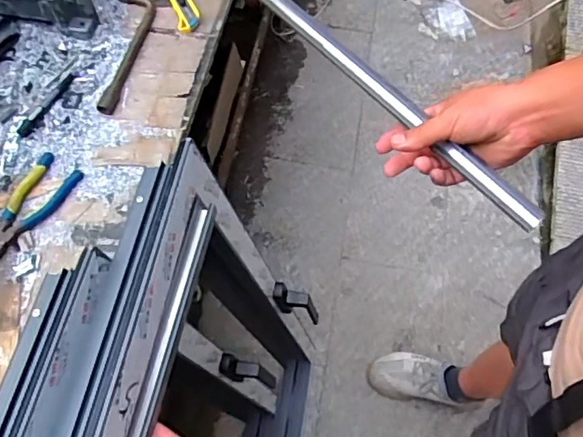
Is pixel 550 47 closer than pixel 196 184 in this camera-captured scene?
No

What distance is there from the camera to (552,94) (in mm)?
467

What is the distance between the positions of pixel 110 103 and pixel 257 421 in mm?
813

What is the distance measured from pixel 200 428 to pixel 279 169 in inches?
29.38

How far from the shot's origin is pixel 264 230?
1511mm

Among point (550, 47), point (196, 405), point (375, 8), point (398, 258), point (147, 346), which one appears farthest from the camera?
point (375, 8)

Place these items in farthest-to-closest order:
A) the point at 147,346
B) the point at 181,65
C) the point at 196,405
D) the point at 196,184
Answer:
the point at 196,405, the point at 181,65, the point at 196,184, the point at 147,346

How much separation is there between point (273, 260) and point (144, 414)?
38.76 inches

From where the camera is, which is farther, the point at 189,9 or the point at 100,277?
the point at 189,9

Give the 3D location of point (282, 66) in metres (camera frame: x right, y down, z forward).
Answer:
(-0.030, -0.541, 1.838)

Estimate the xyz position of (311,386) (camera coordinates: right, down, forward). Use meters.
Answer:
(0.052, 0.418, 1.322)

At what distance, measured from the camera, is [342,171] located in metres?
1.600

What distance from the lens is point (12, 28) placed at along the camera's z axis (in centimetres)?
91.6

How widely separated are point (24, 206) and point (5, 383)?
1.170 feet

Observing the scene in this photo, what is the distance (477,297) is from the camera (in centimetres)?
143.0

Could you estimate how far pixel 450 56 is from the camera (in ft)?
5.917

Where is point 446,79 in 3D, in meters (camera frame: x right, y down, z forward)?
(0.543, -0.487, 1.782)

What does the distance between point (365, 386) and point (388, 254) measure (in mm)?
370

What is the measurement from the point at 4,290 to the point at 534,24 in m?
1.828

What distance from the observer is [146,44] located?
907 mm

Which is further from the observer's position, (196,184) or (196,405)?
(196,405)

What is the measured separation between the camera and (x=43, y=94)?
85.9 centimetres

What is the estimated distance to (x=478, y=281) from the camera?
1.448 meters
